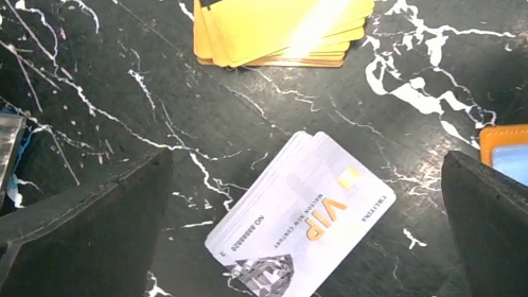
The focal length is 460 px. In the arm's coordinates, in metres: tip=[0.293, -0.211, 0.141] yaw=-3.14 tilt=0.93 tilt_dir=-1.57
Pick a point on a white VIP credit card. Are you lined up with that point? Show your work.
White VIP credit card: at (314, 203)
Going straight down, the gripper lands at: (305, 149)
Error right in the picture ≈ 0.005 m
Error up in the picture ≈ -0.029 m
Picture right, in the arm's axes = (cos(yaw), sin(yaw)) = (cos(-3.14), sin(-3.14)) = (-1.000, -0.002)
Picture up, in the arm's axes = (-sin(yaw), cos(yaw)) = (0.002, -1.000)
Move = error right × picture right + error up × picture up = 0.005 × (-1.000, -0.002) + (-0.029) × (0.002, -1.000) = (-0.005, 0.029) m
Goal = tip + move = (0.293, -0.211) + (-0.005, 0.029) = (0.288, -0.182) m
Distance to move = √((-0.005)² + 0.029²) = 0.029 m
Lined up (within 0.02 m)? 0.029 ≥ 0.02, so no
